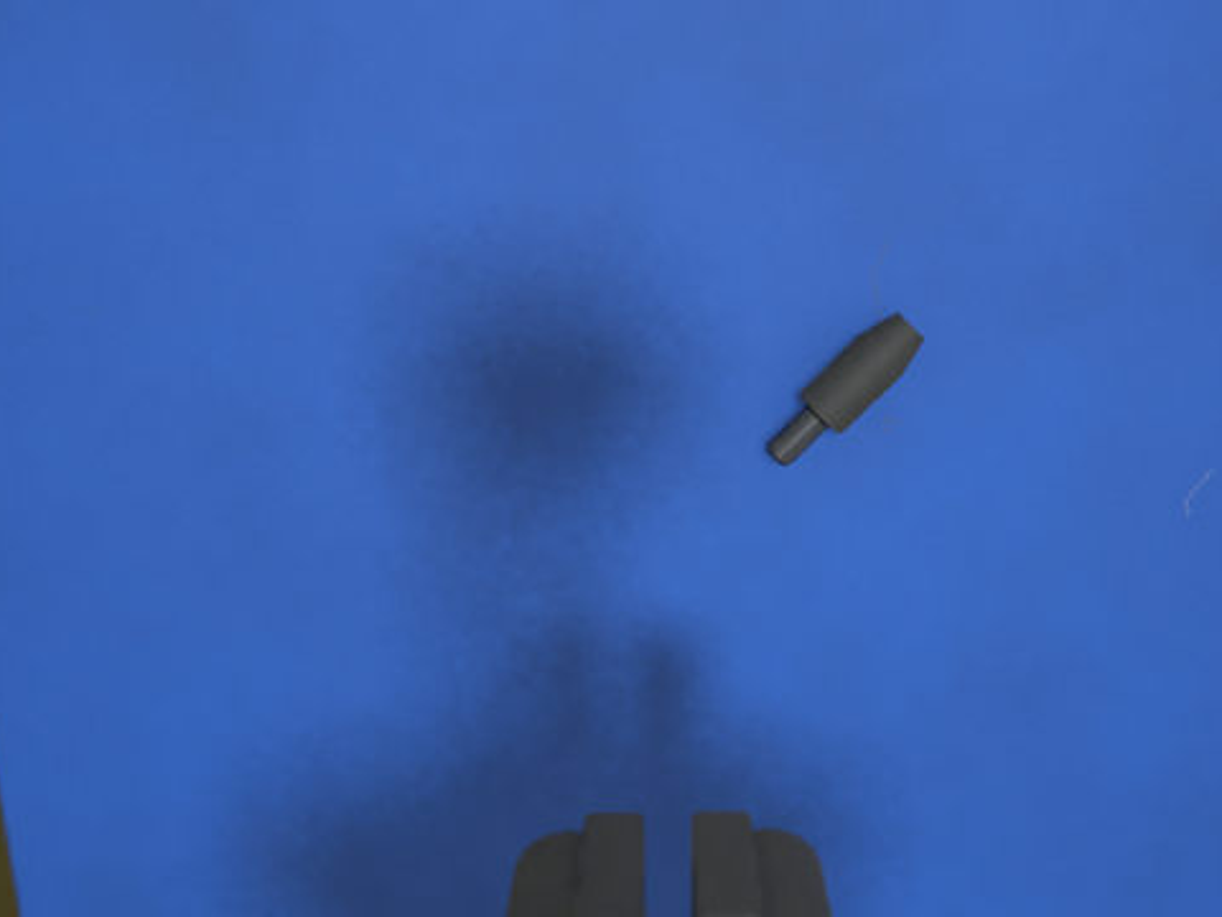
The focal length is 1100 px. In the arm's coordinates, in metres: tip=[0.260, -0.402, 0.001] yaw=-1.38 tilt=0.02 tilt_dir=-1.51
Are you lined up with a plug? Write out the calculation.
Plug: at (849, 385)
Spot straight below the gripper: (654, 531)
Error right in the picture: about 0.033 m
Error up in the picture: about 0.029 m
Picture right, in the arm's axes = (cos(yaw), sin(yaw)) = (cos(-1.38), sin(-1.38)) = (0.190, -0.982)
Picture up, in the arm's axes = (-sin(yaw), cos(yaw)) = (0.982, 0.190)
Move = error right * picture right + error up * picture up = 0.033 * (0.190, -0.982) + 0.029 * (0.982, 0.190) = (0.035, -0.027) m
Target = tip + move = (0.260, -0.402) + (0.035, -0.027) = (0.295, -0.429) m
Length of the move = sqrt(0.035^2 + (-0.027)^2) = 0.044 m
Lined up (within 0.02 m)? 0.044 >= 0.02, so no
